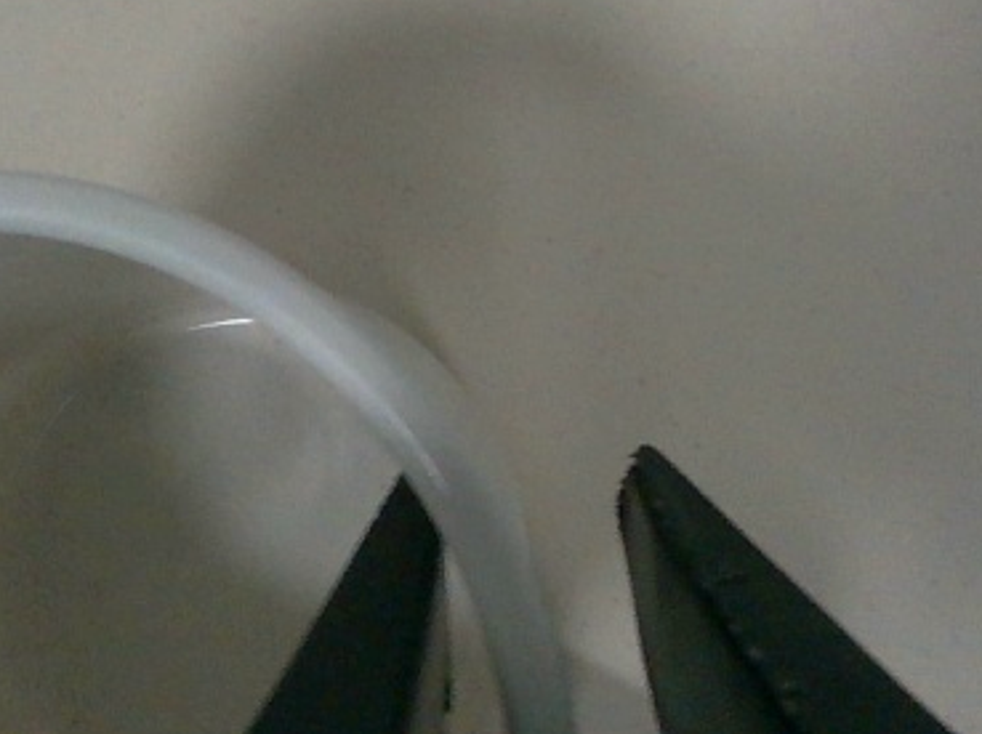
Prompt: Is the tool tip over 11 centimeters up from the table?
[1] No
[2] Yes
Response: 1

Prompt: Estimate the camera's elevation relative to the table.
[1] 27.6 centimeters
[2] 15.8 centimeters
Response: 2

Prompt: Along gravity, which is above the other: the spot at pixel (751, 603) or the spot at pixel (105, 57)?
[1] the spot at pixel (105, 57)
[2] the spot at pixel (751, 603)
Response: 2

